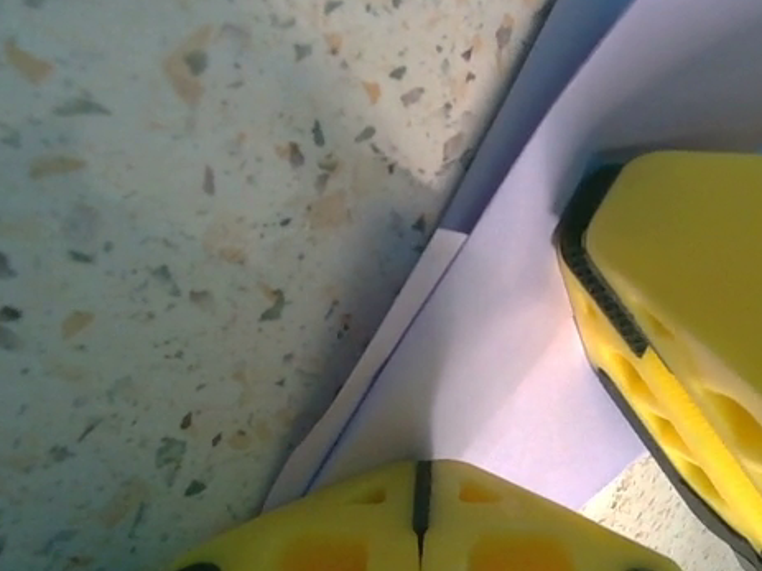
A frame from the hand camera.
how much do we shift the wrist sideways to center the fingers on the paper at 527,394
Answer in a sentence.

Measured sideways from the fingers, the position of the paper at 527,394 is 0.7 inches to the right.

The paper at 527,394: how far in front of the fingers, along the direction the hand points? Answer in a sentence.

The paper at 527,394 lies ahead of the gripper tips, along the gripper axis, by 0.6 inches.

